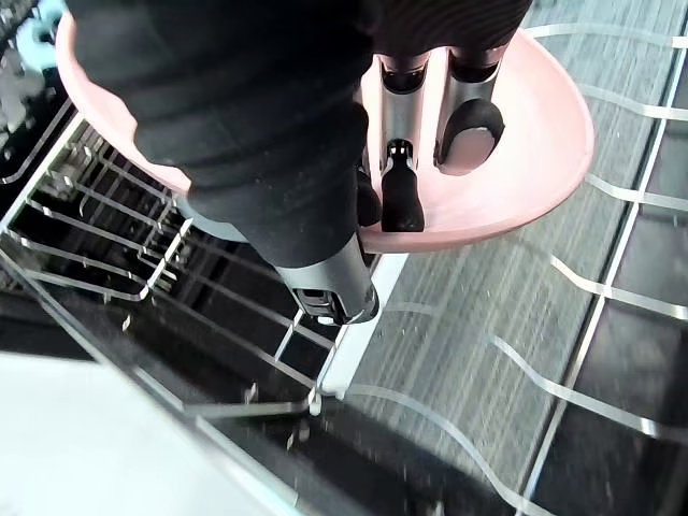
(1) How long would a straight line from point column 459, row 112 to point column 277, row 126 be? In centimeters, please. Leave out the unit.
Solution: 9
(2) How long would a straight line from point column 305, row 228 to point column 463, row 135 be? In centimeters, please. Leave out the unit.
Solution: 7
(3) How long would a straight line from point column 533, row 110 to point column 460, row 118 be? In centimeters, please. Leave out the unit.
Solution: 10
